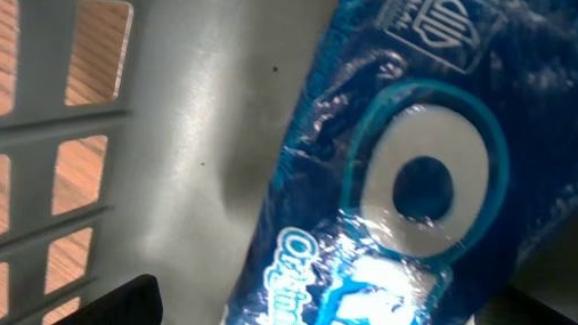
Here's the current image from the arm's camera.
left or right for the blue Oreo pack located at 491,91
For alignment with the blue Oreo pack located at 491,91, the direction of travel is right.

